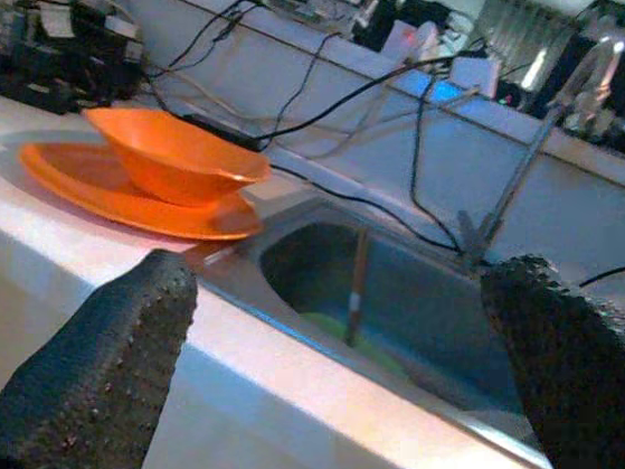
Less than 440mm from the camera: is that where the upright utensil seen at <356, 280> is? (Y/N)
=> N
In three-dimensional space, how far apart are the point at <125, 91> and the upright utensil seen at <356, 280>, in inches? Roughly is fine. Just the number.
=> 22
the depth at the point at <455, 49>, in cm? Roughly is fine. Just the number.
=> 73
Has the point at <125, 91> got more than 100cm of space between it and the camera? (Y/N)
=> N
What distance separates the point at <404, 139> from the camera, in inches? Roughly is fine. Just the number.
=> 29
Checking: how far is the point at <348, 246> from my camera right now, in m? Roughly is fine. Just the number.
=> 0.68
